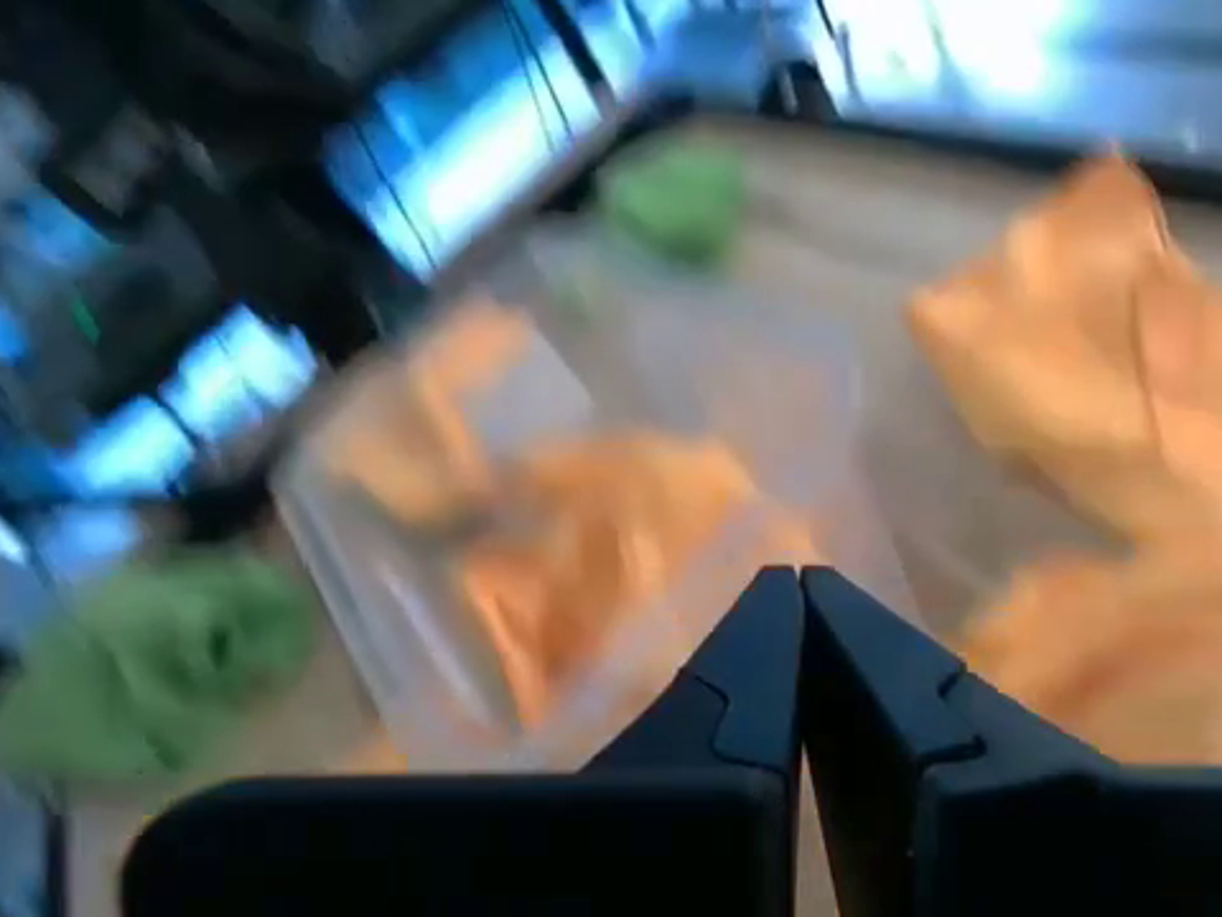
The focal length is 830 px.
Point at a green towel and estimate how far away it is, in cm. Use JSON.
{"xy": [184, 638], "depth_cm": 52.0}
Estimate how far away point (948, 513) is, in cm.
39.5
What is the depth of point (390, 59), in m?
0.947
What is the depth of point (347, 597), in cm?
31.8
